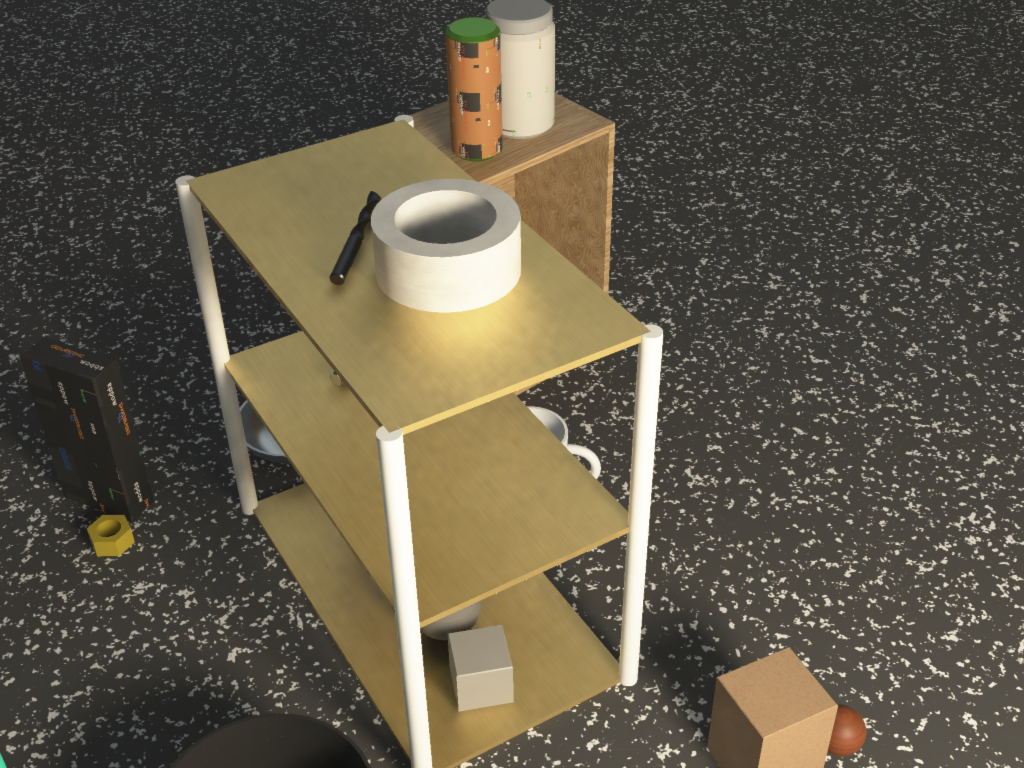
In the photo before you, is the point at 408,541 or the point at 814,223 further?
the point at 814,223

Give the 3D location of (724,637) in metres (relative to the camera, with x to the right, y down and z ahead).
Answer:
(0.199, 0.237, 1.196)

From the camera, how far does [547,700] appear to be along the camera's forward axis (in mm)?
1136

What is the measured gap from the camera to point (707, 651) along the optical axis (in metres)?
1.18

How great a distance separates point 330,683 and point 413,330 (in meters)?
0.40

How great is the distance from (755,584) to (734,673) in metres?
0.22

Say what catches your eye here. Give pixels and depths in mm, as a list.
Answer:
- jar (526, 65): 1281 mm

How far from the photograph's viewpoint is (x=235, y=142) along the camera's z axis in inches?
77.43

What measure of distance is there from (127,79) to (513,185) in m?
0.93

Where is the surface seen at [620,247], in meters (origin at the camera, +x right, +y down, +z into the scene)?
(0.146, -0.184, 1.721)

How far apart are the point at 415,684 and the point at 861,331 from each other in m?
0.82

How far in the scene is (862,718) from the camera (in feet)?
3.55

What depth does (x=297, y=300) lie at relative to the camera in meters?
0.95

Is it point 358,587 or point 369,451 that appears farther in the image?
point 358,587

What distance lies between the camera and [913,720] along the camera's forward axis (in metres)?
1.12

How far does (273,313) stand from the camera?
1.61 metres

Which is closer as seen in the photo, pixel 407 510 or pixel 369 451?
pixel 407 510

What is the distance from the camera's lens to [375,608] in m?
1.22
